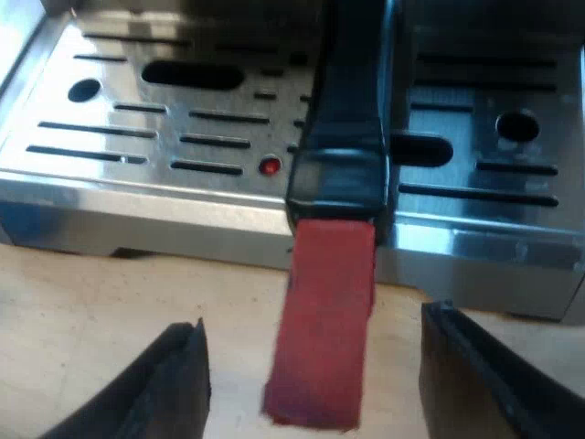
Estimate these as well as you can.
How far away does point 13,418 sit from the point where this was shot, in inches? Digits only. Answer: 11.0
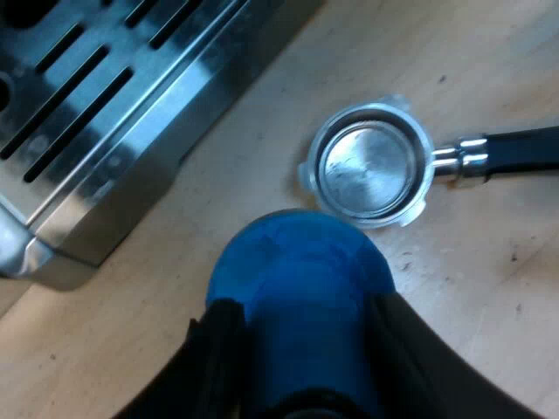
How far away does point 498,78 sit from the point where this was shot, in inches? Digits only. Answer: 11.7
